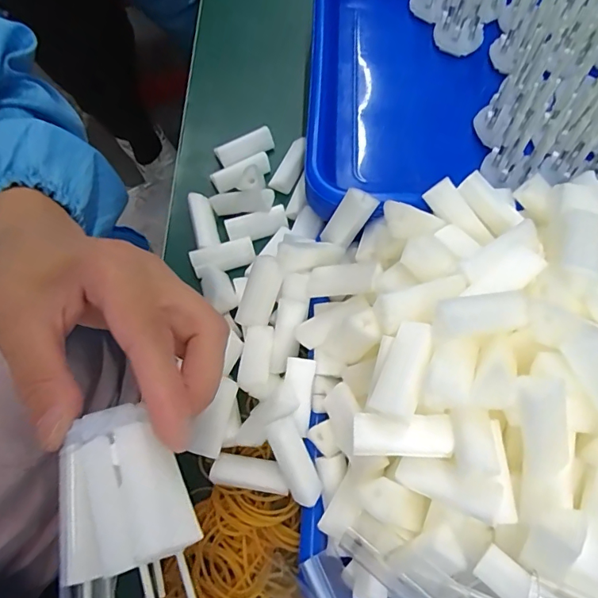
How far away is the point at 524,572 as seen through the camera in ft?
0.670

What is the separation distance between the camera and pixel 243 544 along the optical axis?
26.5cm

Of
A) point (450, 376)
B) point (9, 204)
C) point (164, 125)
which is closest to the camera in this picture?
point (450, 376)

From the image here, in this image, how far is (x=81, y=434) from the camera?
169 millimetres

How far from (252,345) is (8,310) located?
0.133m

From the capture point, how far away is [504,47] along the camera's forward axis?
36.2 cm

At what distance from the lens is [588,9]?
1.120 feet

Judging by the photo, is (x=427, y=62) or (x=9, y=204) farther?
(x=427, y=62)

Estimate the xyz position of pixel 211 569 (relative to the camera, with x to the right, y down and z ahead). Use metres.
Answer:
(-0.049, 0.152, 0.260)

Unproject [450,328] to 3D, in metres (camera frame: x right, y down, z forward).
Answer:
(0.067, 0.013, 0.203)

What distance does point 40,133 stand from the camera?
273 millimetres

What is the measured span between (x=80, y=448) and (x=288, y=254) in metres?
0.151

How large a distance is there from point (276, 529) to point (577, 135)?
12.74 inches

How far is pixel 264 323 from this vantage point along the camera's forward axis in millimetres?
292

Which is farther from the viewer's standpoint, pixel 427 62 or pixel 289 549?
pixel 427 62

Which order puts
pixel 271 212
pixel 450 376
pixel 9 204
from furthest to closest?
pixel 271 212 > pixel 9 204 > pixel 450 376

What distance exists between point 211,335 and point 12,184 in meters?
0.152

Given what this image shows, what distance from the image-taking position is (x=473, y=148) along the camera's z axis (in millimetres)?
349

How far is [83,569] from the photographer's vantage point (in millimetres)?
156

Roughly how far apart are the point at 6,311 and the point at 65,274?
3.0 centimetres

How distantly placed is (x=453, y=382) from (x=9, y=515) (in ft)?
0.895

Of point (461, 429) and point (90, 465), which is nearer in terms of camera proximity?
point (90, 465)

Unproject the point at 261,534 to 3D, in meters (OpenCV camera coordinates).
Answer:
(-0.022, 0.135, 0.265)
